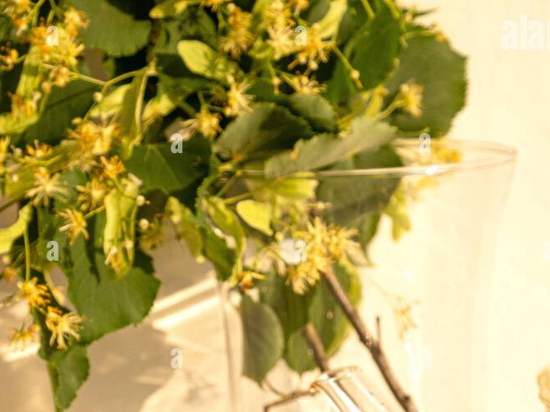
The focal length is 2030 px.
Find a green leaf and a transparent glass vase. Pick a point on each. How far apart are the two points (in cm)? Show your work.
Green leaf: at (330, 148), depth ≈ 81.4 cm
Transparent glass vase: at (391, 313), depth ≈ 84.9 cm
Offset across the image ≈ 6.8 cm
Depth offset = 84.9 - 81.4 = 3.5 cm
Straight-line distance = √(offset across the image² + depth offset²) = √(6.8² + 3.5²) = 7.6 cm
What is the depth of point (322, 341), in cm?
87.0
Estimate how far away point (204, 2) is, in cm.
78.8
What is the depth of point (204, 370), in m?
0.984
